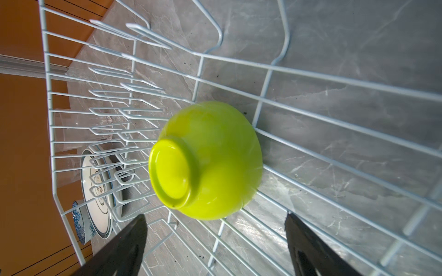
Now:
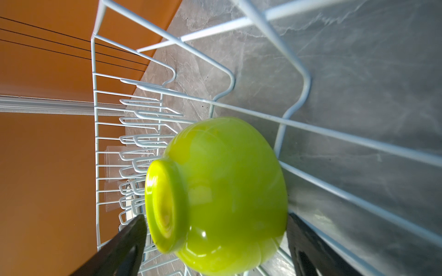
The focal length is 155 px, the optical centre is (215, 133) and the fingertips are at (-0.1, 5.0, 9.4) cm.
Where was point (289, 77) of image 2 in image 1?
[271, 36]
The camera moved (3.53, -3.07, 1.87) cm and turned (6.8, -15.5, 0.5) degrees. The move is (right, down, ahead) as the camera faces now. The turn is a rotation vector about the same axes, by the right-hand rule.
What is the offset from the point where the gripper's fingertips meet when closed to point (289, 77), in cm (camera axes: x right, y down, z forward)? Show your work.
In image 1: (271, 36)
Lens distortion: small
Without the rotation = (271, 36) rotated by (-6.8, 15.5, -0.5) degrees = (318, 48)
Disparity in x = 318 - 289 = 29 px
Pixels from centre = 318 - 215 = 103 px
Depth = (focal length · move right - pixels from centre · move ahead) / disparity = (155 · 3.53 - 103 · 1.87) / 29 = (547.15 - 192.61) / 29 = 354.54 / 29 = 12.2 cm
Right of the camera ≈ 5.9 cm
Down from the camera ≈ -4.1 cm
Offset = (right, down, depth) - fingertips = (5.9, -4.1, 12.2) - (-0.1, 5.0, 9.4) = (6.0, -9.1, 2.8) cm
Is that point where the fingertips would close? no
